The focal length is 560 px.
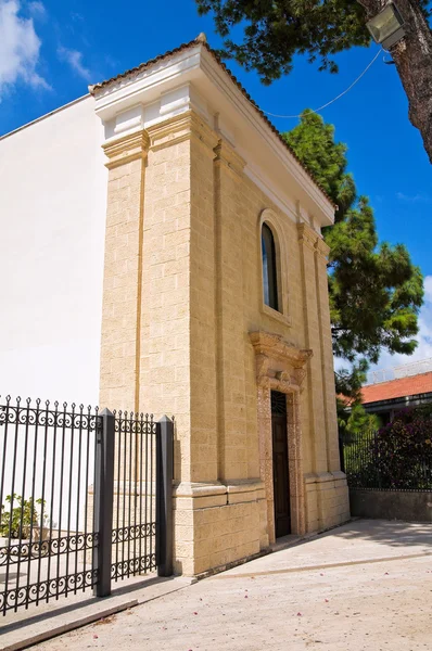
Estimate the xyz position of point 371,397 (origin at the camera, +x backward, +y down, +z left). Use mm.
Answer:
(-26953, 3474, -7496)

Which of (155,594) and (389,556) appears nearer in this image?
(155,594)

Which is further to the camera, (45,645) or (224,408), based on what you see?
(224,408)

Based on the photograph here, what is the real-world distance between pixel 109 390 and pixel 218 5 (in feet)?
20.7

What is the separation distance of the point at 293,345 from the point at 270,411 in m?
1.75

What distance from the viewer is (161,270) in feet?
25.5

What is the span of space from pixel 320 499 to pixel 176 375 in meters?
5.16

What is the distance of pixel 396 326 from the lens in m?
17.2

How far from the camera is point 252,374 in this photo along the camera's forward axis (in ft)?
29.7

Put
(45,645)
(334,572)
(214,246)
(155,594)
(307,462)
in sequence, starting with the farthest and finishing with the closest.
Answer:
(307,462) > (214,246) > (334,572) > (155,594) > (45,645)

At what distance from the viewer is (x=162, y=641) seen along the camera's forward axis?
449 cm

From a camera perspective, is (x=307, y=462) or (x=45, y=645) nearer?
(x=45, y=645)

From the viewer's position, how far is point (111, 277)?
26.8 feet

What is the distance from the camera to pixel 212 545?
697 cm

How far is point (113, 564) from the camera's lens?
6.10 m

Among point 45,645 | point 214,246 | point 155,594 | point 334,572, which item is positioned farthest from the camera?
point 214,246

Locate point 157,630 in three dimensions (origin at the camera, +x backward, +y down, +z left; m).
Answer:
(-4.76, 2.60, 0.49)

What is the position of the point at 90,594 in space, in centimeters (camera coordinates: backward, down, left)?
(-582, 279, 130)

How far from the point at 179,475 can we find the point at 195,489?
284 millimetres

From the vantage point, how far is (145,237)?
8.11 metres

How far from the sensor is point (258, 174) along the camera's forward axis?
1066cm

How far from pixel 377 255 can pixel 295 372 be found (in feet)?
22.2

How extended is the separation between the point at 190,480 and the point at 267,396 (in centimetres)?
292
